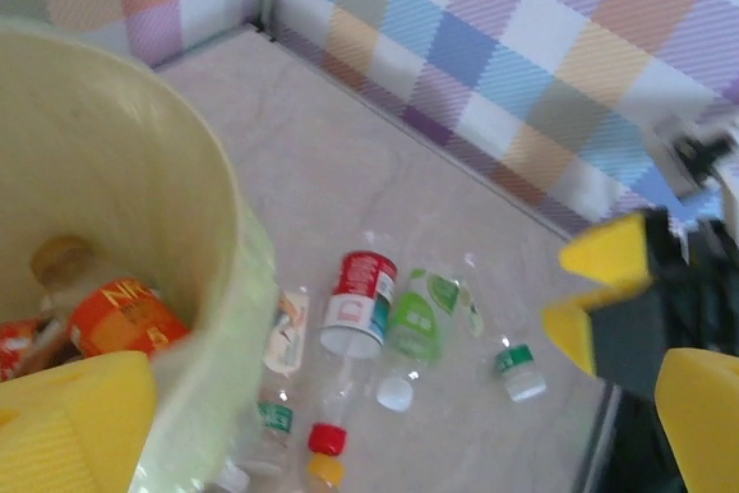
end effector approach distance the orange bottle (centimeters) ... 19.9
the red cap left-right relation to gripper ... left
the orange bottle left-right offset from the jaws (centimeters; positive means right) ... -20.0
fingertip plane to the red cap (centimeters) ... 21.6
